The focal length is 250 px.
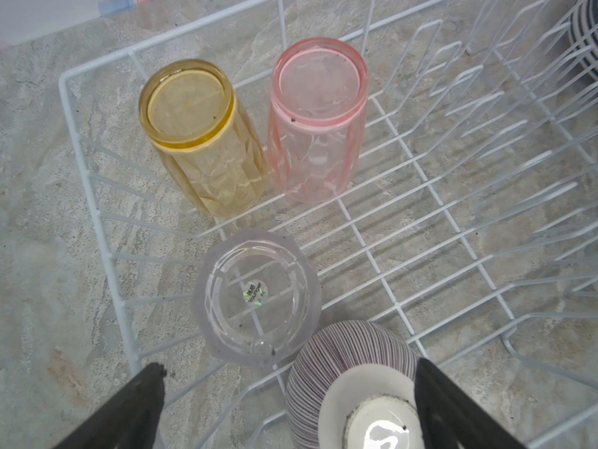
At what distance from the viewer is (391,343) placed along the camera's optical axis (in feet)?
0.546

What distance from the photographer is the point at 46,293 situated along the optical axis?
0.232 meters

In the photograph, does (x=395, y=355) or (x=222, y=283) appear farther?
(x=395, y=355)

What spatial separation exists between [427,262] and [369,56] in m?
0.235

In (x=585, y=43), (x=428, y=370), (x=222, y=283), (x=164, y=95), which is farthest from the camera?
(x=585, y=43)

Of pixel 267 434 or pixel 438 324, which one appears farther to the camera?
pixel 438 324

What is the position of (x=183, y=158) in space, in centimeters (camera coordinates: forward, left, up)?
(15.8, 7.4, 3.9)

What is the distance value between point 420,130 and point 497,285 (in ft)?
0.533

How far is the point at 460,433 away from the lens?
0.071m

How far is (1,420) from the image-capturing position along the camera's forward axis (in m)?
0.202

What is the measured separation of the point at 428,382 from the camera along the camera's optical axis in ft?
0.281

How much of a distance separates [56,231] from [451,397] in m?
0.348

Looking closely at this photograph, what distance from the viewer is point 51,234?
0.814ft

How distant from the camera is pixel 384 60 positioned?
0.313 meters

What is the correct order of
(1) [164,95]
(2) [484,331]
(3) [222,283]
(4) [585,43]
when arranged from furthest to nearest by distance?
(4) [585,43] → (2) [484,331] → (1) [164,95] → (3) [222,283]

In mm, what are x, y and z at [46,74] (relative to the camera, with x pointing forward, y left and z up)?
(303, 319, 176)

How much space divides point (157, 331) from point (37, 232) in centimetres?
16.8

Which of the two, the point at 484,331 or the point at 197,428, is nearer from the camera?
the point at 197,428

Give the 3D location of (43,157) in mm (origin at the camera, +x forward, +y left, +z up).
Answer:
(272, 292, 72)

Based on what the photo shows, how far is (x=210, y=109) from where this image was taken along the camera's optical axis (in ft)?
0.515

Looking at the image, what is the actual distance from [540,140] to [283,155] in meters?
0.286

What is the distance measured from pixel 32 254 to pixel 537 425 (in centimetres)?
48.4

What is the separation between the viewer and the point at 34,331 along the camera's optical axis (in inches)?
8.76
